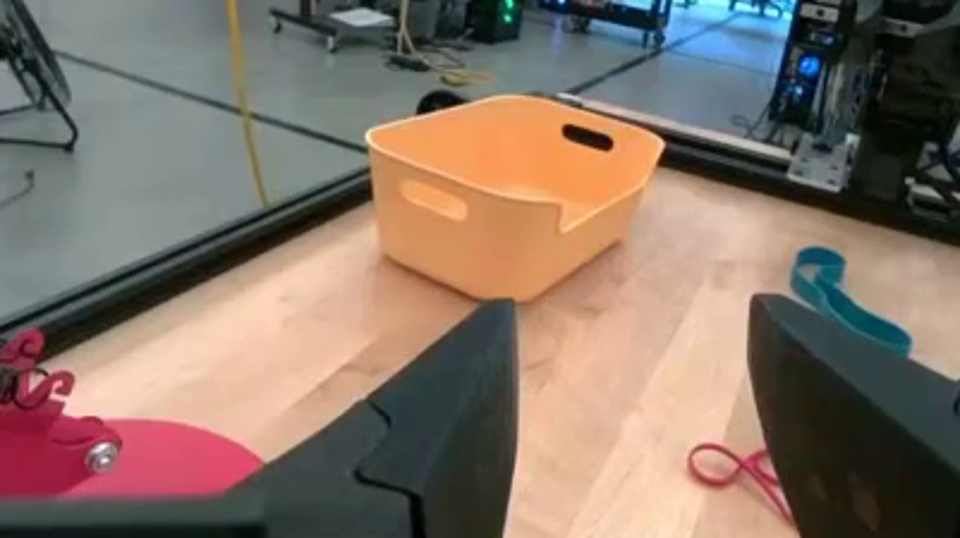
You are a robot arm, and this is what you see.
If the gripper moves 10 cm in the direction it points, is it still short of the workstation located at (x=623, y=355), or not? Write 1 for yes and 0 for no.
1
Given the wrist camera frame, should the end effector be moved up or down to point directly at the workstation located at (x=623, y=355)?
down
